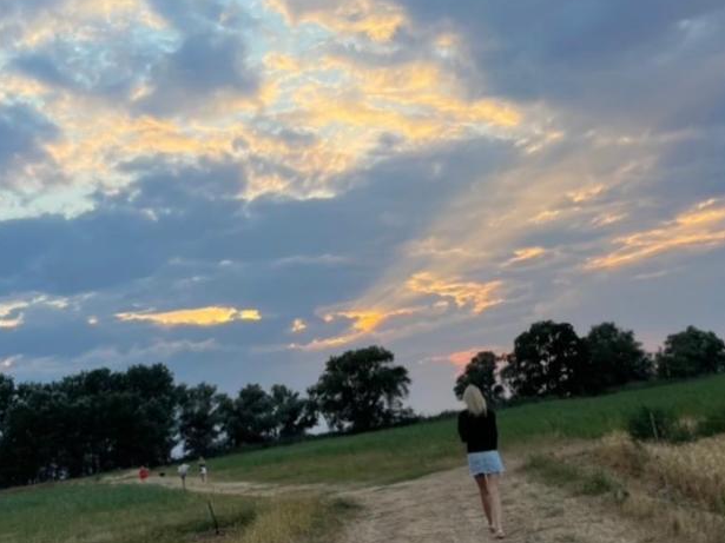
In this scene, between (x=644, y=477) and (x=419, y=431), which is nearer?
(x=644, y=477)

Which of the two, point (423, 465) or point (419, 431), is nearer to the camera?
point (423, 465)

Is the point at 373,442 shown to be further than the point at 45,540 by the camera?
Yes

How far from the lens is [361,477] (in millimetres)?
33063

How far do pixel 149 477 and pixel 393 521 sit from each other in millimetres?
62807

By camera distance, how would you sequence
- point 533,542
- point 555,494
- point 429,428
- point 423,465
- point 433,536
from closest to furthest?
point 533,542 → point 433,536 → point 555,494 → point 423,465 → point 429,428

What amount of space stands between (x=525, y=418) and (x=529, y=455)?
25.1 m

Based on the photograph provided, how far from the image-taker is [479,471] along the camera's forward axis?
13.0 metres

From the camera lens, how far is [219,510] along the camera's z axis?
82.9ft

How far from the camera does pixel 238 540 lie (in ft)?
52.6

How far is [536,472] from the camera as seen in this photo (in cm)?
2062

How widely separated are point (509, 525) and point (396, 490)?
1115 centimetres

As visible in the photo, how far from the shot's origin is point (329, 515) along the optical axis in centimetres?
1922

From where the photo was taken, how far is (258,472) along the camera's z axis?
5313 cm

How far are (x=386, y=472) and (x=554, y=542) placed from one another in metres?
22.4

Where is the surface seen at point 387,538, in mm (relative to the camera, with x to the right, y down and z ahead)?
(403, 4771, 14833)

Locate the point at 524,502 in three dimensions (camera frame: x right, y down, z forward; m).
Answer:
(3.00, 4.40, 16.12)

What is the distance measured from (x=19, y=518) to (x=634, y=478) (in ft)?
90.0

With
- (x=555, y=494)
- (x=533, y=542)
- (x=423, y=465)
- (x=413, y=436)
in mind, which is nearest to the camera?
(x=533, y=542)

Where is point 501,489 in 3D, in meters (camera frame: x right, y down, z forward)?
(3.03, 4.88, 18.86)

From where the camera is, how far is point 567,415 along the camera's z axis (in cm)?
4265

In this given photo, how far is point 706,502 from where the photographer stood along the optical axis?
1269cm

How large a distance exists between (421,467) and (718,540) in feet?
79.6
